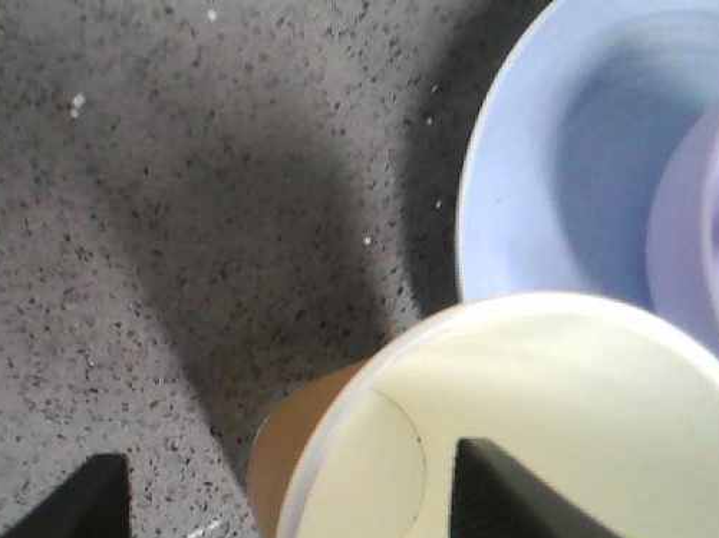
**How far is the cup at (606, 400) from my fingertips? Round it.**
0.07 m

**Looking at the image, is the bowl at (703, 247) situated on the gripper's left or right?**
right

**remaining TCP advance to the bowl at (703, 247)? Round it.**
0.09 m

